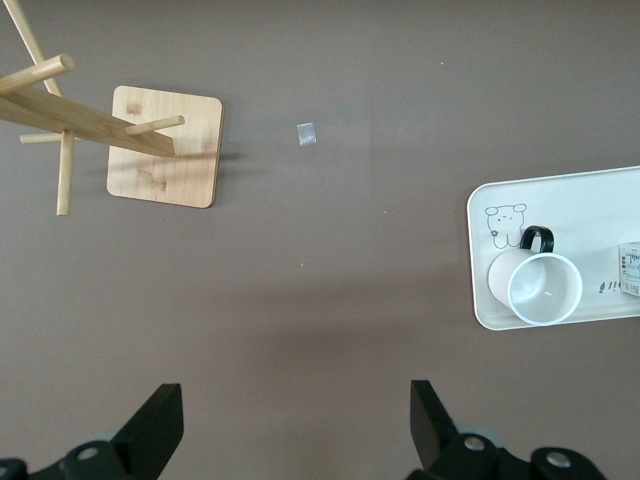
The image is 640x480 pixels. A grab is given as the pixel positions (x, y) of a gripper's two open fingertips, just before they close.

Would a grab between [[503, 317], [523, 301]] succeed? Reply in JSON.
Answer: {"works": true}

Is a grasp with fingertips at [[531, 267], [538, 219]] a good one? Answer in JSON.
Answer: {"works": true}

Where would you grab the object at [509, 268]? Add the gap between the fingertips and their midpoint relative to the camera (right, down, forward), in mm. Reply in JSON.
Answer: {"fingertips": [[544, 282], [580, 257]], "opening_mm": 56, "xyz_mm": [320, 35, 514]}

